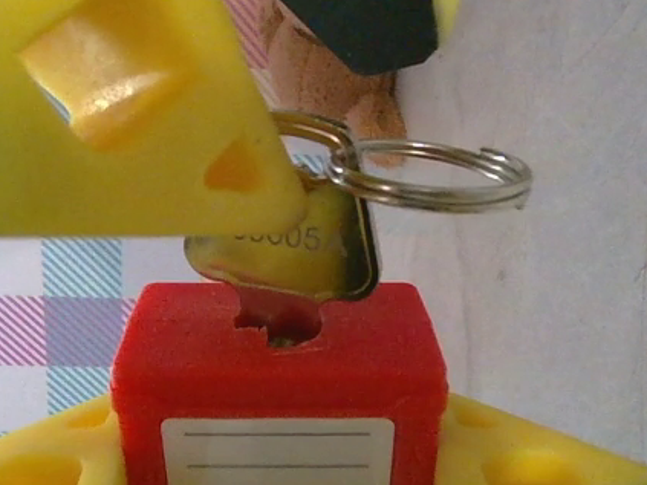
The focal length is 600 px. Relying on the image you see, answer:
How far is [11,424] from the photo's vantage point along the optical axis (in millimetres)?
698

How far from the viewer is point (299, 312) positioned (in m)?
0.073

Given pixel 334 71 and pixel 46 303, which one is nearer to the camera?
pixel 334 71

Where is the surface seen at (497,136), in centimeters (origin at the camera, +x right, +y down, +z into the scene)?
(9.1, -5.5, 31.8)

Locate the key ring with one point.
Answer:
[430,175]

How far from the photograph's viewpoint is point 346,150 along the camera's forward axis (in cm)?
7.6

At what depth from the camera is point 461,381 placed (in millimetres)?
360

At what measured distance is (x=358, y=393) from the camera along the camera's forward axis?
0.067 meters

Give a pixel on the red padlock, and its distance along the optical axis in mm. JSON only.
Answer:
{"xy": [277, 358], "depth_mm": 69}

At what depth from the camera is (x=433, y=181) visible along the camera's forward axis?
40.5cm

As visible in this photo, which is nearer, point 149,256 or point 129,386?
point 129,386

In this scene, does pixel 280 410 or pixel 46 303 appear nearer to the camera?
pixel 280 410

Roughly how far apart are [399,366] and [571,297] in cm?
20.5

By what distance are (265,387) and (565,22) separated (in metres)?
0.243

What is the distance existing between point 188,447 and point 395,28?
0.055 m

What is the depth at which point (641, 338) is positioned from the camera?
211mm

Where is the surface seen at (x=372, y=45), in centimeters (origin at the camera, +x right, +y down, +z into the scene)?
(0.6, -2.5, 7.5)

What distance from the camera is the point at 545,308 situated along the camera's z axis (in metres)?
0.271
